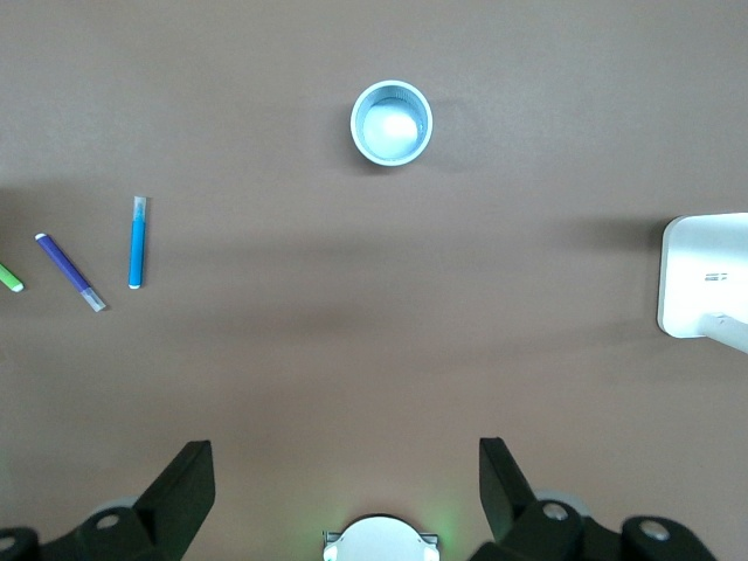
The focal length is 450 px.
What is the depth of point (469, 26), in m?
0.554
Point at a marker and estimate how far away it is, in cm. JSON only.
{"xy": [48, 244], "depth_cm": 63.0}
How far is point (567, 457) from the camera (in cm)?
69.1
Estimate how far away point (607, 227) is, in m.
0.606
